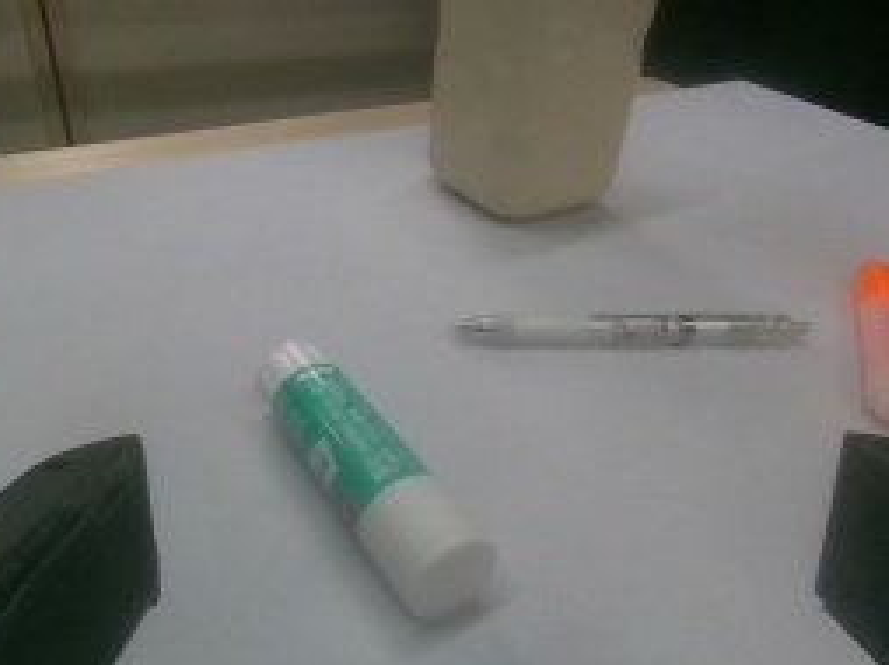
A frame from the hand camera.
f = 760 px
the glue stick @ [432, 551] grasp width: 0.023 m
